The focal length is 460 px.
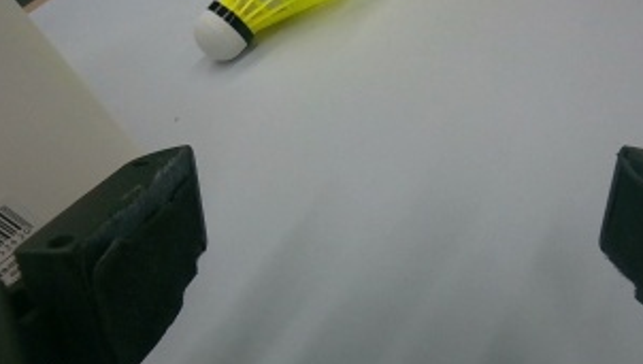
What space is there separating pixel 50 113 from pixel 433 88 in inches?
5.43

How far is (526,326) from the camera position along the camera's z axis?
0.117 metres

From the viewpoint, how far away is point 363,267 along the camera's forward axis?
14.6 cm

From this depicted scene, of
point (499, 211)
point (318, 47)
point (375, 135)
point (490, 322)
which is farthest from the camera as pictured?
point (318, 47)

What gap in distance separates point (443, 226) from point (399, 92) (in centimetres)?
7.3

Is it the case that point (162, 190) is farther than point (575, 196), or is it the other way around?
point (575, 196)

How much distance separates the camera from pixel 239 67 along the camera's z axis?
0.249 m

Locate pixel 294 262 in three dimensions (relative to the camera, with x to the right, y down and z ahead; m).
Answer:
(-0.008, 0.027, 0.155)

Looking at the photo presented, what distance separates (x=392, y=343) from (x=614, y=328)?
0.189 feet

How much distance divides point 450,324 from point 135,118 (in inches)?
7.61

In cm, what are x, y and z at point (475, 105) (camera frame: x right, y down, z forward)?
(6.1, -3.0, 17.6)

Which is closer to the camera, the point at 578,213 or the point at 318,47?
the point at 578,213

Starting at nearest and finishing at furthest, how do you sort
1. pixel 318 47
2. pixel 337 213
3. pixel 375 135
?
1. pixel 337 213
2. pixel 375 135
3. pixel 318 47

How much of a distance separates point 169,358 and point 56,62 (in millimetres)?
101

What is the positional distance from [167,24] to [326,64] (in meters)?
0.141

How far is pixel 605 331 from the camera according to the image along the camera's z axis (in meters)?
0.110

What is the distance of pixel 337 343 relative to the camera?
0.132 meters

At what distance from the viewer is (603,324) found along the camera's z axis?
111 mm

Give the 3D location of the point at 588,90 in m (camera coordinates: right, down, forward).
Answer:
(0.100, -0.034, 0.163)

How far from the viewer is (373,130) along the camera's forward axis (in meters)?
0.185

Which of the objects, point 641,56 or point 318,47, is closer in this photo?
point 641,56

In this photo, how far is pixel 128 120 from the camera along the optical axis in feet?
0.811

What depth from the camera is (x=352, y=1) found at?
260 mm
